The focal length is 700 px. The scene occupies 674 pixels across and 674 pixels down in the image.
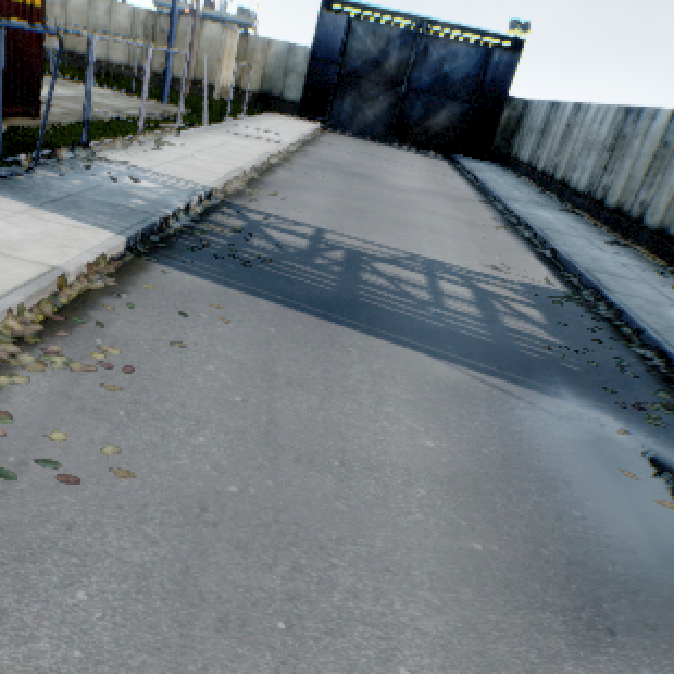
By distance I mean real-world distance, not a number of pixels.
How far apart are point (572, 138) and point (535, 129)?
7.44 m

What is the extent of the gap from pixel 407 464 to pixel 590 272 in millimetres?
10601

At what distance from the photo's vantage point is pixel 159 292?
8.14m

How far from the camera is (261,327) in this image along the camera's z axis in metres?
7.86

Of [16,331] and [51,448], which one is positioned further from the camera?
[16,331]

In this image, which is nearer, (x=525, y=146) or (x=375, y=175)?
(x=375, y=175)

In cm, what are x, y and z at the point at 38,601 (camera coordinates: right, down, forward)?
(-150, 132, 318)

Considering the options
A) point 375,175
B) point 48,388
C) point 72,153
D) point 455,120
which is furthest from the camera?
point 455,120

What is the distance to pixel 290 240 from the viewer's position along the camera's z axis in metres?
12.4

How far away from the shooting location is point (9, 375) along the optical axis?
210 inches

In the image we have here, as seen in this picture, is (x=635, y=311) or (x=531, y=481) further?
(x=635, y=311)

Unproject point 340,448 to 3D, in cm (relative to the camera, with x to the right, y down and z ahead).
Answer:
(1, 92, 556)

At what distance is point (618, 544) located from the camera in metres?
5.24

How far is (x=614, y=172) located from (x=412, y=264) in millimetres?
14007

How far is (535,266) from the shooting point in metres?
15.5

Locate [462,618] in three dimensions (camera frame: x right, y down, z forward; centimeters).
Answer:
(72, 164, 395)

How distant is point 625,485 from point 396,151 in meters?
33.5

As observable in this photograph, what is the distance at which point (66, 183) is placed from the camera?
11.6 meters

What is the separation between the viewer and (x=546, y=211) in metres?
24.1

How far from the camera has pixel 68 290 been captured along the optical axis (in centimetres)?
739

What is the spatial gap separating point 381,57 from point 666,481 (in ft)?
127

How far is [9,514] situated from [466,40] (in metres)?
41.9

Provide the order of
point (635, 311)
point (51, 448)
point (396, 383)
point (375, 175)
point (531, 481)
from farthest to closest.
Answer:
point (375, 175), point (635, 311), point (396, 383), point (531, 481), point (51, 448)
